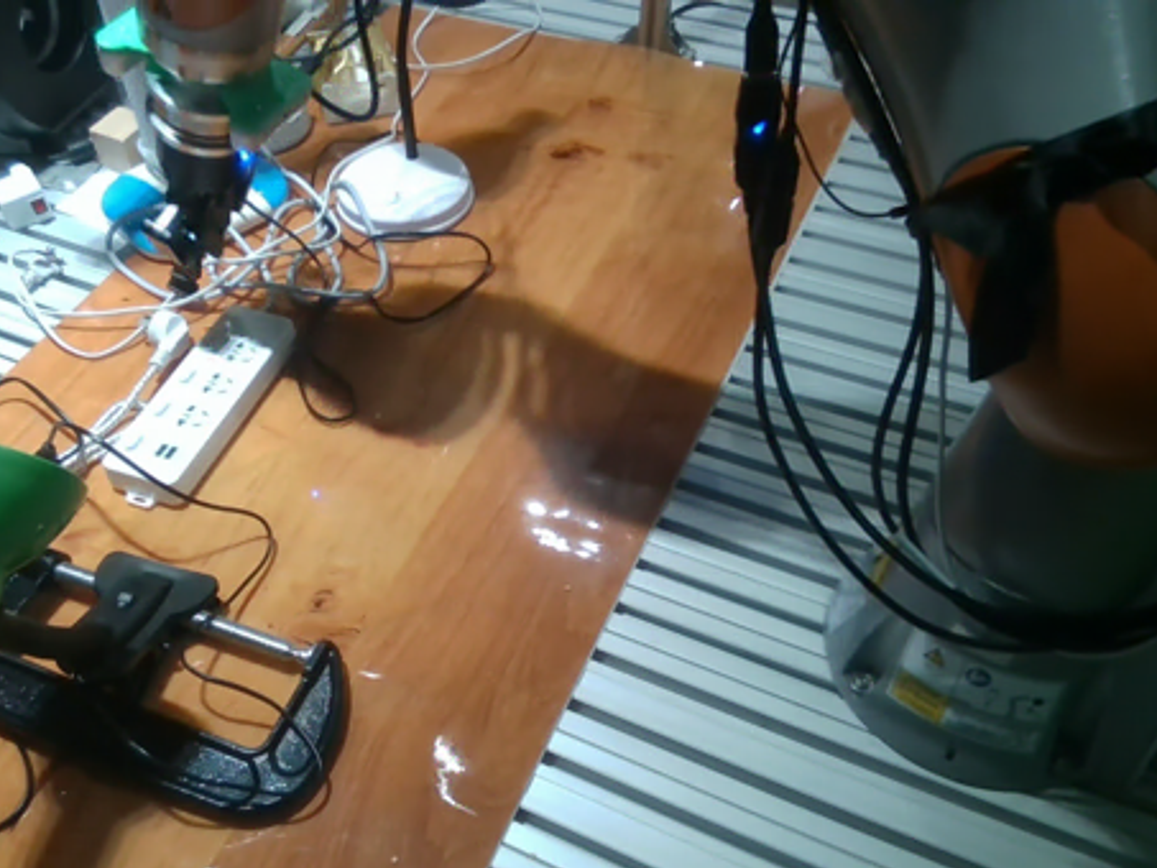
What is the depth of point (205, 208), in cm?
97.5
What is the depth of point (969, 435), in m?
0.695
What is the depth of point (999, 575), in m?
0.669
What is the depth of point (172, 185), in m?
0.945
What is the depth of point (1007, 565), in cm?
66.6
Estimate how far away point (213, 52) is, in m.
0.810
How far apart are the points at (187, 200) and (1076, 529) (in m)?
0.689
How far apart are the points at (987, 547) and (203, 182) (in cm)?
63.3
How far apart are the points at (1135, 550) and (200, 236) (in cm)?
73.1
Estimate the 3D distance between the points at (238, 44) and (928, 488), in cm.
54.1
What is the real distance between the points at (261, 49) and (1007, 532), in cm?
58.4
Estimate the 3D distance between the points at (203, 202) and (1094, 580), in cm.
71.1
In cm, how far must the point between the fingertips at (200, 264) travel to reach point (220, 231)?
3.9
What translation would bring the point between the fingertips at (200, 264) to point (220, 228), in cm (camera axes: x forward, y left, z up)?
-1.9, -2.3, 2.9
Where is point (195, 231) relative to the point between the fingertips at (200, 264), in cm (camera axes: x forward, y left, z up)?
-7.1, -1.2, 1.6
